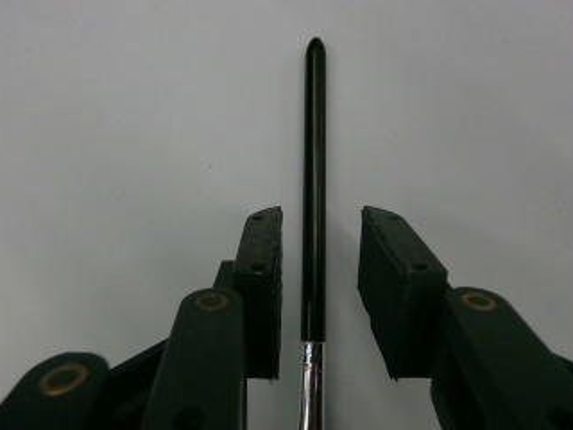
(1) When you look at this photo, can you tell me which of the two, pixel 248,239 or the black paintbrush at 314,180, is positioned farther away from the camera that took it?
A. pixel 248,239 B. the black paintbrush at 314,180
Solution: B
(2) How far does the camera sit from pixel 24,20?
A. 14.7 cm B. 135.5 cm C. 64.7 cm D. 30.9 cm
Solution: A
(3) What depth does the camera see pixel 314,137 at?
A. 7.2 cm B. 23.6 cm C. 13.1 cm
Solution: C
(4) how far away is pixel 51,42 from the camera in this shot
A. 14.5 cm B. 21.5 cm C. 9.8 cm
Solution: A
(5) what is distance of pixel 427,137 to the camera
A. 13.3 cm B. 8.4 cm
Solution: A
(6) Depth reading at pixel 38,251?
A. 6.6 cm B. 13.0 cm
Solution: B
